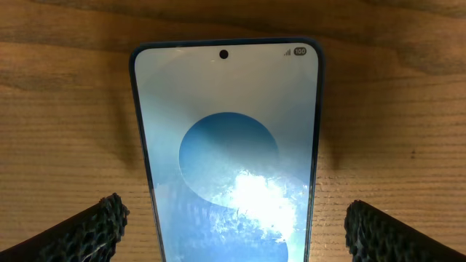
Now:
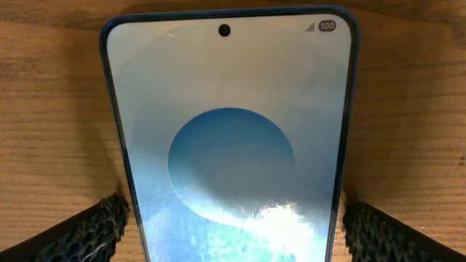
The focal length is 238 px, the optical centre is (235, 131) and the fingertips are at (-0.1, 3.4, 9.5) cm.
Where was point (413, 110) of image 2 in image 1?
[371, 114]
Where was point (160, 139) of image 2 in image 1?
[173, 137]
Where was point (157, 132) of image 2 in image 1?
[171, 131]
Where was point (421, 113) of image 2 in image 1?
[377, 117]
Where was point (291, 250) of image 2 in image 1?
[278, 228]
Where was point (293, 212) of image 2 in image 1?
[278, 196]
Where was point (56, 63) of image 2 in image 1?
[92, 78]
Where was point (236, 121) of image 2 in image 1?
[232, 123]
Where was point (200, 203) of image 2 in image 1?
[204, 189]
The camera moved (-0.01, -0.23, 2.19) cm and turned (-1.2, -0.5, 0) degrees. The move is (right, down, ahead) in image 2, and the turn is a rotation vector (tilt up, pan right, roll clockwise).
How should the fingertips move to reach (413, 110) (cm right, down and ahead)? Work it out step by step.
In image 1: (371, 114)
Lens distortion: small
Without the rotation = (371, 114) rotated by (1.2, 0.5, 0) degrees = (374, 109)
Disparity in x = 374 - 413 = -39 px
Pixels from centre = 374 - 235 = 139 px
Depth = (focal length * move right - pixels from centre * move ahead) / disparity = (238 * (-0.01) - 139 * 2.19) / (-39) = (-2.38 - 304.41) / (-39) = -306.79 / (-39) = 7.9 cm
Right of the camera = (x - centre x) * depth / focal length = (413 - 235) * 7.9 / 238 = 5.9 cm
Down from the camera = (y - centre y) * depth / focal length = (110 - 131) * 7.9 / 238 = -0.7 cm
From the fingertips = (right, down, depth) - fingertips = (5.9, -0.7, 7.9) - (-0.1, 3.4, 9.5) = (6.0, -4.1, -1.6) cm
Would closing now pinch that exact spot? no
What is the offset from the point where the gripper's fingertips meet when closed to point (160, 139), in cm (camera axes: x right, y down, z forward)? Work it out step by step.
In image 1: (173, 137)
Lens distortion: small
Without the rotation = (173, 137) rotated by (1.2, 0.5, 0) degrees = (175, 132)
Disparity in x = 175 - 160 = 15 px
Pixels from centre = 175 - 235 = -60 px
Depth = (focal length * move right - pixels from centre * move ahead) / disparity = (238 * (-0.01) - (-60) * 2.19) / 15 = (-2.38 - (-131.4)) / 15 = 129.02 / 15 = 8.6 cm
Right of the camera = (x - centre x) * depth / focal length = (160 - 235) * 8.6 / 238 = -2.7 cm
Down from the camera = (y - centre y) * depth / focal length = (139 - 131) * 8.6 / 238 = 0.3 cm
From the fingertips = (right, down, depth) - fingertips = (-2.7, 0.3, 8.6) - (-0.1, 3.4, 9.5) = (-2.6, -3.1, -0.9) cm
Would closing now pinch that exact spot? no
